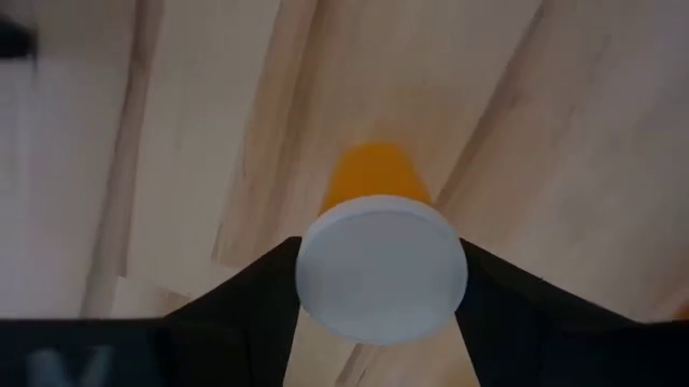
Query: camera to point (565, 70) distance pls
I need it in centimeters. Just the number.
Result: 14.2
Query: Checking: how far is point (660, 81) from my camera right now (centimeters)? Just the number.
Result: 14.2
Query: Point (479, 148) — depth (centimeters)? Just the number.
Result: 15.6
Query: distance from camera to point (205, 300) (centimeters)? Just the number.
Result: 6.6
